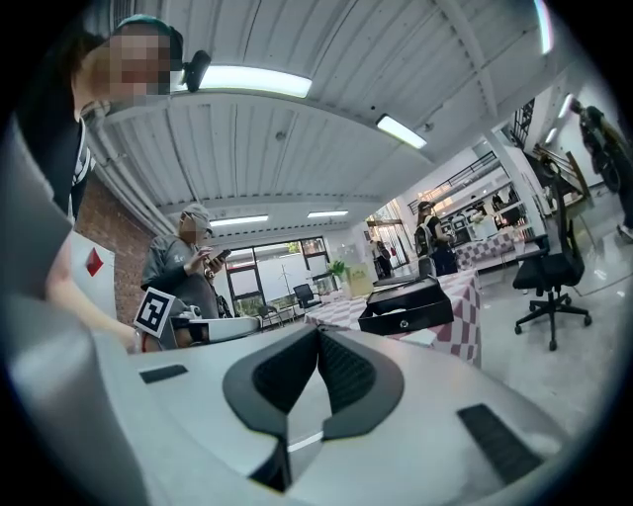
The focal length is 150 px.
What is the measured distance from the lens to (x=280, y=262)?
4.628 metres

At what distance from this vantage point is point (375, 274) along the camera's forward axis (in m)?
4.844

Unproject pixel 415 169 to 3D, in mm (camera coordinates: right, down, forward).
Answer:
(2533, -2027, 3105)

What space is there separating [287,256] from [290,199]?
209.7 cm

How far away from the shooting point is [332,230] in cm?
512.1

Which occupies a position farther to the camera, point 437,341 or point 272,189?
point 272,189

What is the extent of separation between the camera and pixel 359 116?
5.431 feet

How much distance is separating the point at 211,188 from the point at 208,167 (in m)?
0.497

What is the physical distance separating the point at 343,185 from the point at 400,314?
137.97 inches

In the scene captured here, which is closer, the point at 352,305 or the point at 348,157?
the point at 352,305

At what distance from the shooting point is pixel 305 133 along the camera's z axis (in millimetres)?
1810

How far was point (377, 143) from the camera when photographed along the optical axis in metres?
2.239

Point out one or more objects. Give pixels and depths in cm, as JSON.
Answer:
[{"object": "box", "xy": [406, 304], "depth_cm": 42.1}]

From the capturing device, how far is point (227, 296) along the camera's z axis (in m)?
3.819

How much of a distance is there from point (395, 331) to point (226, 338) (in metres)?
0.370

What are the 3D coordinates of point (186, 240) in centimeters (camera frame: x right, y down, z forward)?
(-92.2, -6.0, 86.2)

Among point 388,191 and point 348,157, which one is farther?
point 388,191

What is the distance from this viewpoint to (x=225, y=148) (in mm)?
1619
